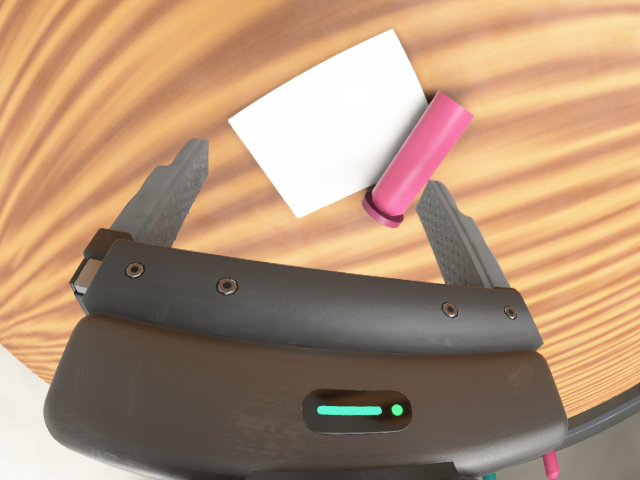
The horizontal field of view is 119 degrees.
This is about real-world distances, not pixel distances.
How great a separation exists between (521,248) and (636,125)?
164 mm

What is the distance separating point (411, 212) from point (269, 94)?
13.3cm

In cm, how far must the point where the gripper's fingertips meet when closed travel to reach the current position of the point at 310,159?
5.8

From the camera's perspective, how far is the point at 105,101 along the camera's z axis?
0.588 ft

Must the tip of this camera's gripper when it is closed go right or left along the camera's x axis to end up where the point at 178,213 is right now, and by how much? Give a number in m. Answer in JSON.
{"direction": "left", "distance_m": 0.054}

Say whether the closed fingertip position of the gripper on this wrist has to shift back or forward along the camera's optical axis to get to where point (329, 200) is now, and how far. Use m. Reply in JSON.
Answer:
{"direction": "forward", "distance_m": 0.072}

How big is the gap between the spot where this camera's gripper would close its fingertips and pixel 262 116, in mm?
70

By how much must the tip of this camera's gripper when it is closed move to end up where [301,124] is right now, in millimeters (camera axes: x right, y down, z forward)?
(-12, -41, 38)

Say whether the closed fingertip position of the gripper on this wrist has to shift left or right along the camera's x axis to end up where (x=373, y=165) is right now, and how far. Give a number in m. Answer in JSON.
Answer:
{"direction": "right", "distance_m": 0.036}

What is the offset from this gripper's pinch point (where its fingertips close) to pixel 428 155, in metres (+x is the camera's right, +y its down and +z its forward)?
(0.064, -0.017, 0.019)

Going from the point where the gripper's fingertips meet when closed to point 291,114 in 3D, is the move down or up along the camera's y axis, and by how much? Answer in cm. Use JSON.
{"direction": "up", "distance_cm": 4.7}

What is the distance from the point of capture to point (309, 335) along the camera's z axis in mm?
55

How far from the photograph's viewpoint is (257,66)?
0.168 m

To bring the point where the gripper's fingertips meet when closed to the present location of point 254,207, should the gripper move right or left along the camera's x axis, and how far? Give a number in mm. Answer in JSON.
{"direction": "left", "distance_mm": 50}

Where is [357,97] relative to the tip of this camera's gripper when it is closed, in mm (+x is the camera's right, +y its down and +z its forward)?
(23, -55, 25)

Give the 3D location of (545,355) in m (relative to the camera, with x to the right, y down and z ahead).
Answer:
(0.342, 0.175, 0.357)

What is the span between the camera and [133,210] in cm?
8.7

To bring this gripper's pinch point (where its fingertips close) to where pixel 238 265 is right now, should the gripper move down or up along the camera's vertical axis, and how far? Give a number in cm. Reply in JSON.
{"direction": "down", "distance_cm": 3.8}

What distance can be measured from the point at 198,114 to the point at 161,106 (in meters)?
0.030

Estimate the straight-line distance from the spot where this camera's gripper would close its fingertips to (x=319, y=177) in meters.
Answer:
0.062
